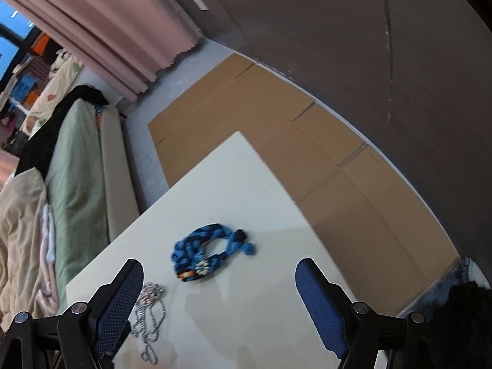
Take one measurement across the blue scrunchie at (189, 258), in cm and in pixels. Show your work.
True size ≈ 4.2 cm
Edge pixels: (200, 227), (218, 267)
Size in pixels = √((218 − 200)² + (267 − 227)²) = 44 px
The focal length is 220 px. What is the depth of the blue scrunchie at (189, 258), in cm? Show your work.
Distance = focal length × true size ÷ size in pixels = 220 × 4.2 ÷ 44 = 21.0 cm
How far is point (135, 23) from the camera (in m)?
1.009
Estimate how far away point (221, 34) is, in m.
1.024
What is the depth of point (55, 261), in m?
0.447
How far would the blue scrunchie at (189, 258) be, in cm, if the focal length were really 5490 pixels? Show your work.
Distance = focal length × true size ÷ size in pixels = 5490 × 4.2 ÷ 44 = 524.0 cm
